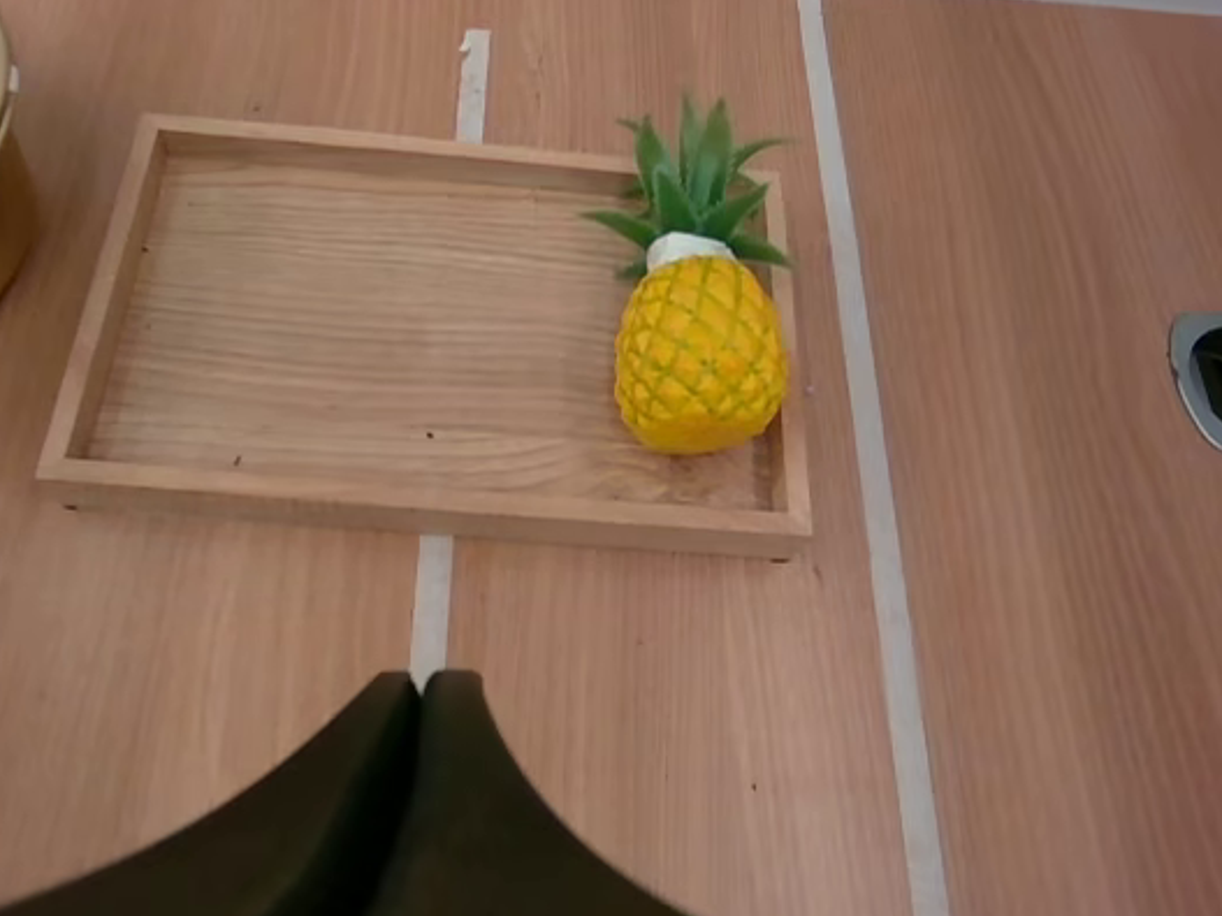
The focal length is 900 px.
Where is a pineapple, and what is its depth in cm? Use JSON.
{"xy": [699, 344], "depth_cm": 28.4}
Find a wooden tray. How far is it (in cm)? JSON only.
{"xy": [344, 325], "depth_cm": 34.2}
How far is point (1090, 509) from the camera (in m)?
0.34
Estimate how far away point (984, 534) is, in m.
0.34
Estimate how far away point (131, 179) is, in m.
0.34
